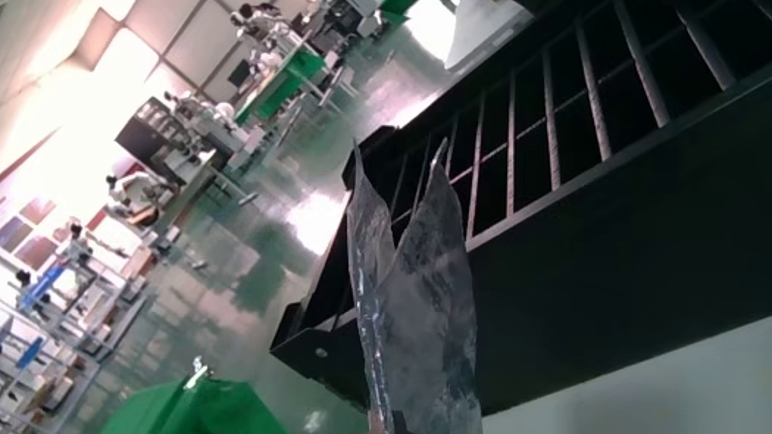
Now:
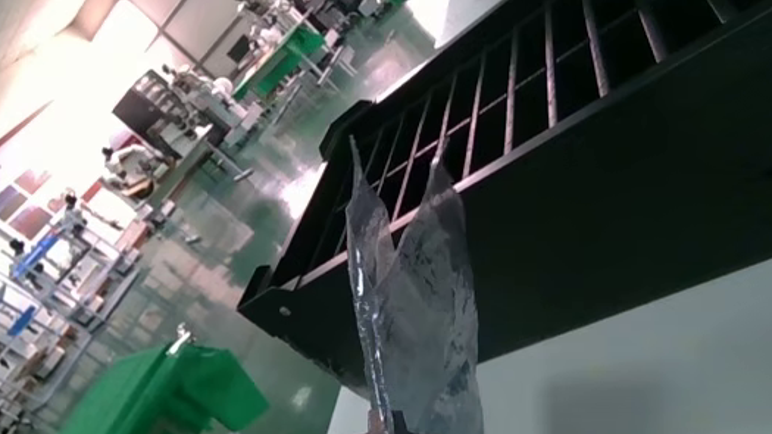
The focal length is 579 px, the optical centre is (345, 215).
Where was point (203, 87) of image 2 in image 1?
[205, 112]
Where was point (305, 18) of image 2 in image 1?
[304, 41]
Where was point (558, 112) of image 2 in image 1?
[608, 137]
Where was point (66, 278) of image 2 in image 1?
[73, 308]
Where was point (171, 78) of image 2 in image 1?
[173, 105]
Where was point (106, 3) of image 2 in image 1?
[107, 33]
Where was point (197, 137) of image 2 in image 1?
[201, 163]
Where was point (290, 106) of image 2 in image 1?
[292, 128]
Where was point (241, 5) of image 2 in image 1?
[241, 30]
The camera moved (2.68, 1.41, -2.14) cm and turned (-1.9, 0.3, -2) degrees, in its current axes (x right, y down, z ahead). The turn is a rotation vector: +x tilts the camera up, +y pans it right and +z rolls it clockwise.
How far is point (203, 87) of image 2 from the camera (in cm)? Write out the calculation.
Match in image 1: (205, 112)
Lens distortion: small
Corrected for the turn = (205, 112) rotated by (1.9, -0.3, 2) degrees = (205, 87)
Parallax in x = 205 - 203 = 2 px, too small to triangulate
Estimated depth ≈ 773.2 cm
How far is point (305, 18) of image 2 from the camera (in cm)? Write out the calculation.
Match in image 1: (304, 41)
Lens distortion: small
Corrected for the turn = (304, 41) rotated by (1.9, -0.3, 2) degrees = (307, 18)
Parallax in x = 307 - 305 = 2 px, too small to triangulate
Estimated depth ≈ 705.0 cm
